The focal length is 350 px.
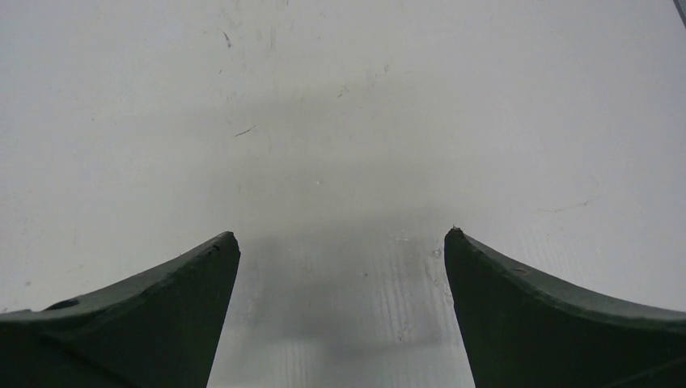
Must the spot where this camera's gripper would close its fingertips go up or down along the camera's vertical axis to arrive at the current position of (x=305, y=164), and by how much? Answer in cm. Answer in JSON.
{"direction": "up", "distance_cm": 3.7}

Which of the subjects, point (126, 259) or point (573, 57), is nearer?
point (126, 259)

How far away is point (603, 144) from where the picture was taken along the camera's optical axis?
0.205m

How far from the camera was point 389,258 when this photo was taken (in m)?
0.188

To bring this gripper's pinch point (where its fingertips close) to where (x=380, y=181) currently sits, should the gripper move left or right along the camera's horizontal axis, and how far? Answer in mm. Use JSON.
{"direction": "right", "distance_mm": 22}

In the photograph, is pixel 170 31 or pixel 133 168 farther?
pixel 170 31

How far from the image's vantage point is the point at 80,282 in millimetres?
189

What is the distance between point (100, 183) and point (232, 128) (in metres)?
0.083

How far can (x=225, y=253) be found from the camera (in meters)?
0.131

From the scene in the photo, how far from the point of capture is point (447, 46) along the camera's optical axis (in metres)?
0.222

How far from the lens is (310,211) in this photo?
19.5 cm

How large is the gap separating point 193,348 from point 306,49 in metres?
0.185

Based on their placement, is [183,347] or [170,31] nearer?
[183,347]

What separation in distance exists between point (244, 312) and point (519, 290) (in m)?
0.140

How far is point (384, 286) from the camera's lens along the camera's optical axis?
184mm

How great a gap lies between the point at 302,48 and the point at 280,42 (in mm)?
15

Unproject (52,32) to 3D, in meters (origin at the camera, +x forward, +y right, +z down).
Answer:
(0.233, -0.196, -0.111)

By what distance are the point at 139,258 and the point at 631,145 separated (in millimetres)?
291

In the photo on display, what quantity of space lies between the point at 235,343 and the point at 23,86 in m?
0.215

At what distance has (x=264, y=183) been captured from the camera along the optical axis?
20.0cm

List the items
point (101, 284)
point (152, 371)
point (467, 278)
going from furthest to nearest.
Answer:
point (101, 284) > point (467, 278) > point (152, 371)

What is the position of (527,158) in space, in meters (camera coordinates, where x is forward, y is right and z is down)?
(0.203, 0.107, -0.022)

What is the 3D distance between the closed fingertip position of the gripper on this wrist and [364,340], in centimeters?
6.2

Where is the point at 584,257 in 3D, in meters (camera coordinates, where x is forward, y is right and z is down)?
(0.188, 0.131, 0.033)

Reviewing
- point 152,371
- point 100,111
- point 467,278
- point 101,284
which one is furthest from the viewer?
point 100,111

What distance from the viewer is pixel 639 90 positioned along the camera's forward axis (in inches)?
8.48

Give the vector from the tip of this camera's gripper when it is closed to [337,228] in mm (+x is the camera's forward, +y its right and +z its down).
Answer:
(43, -2, -1)
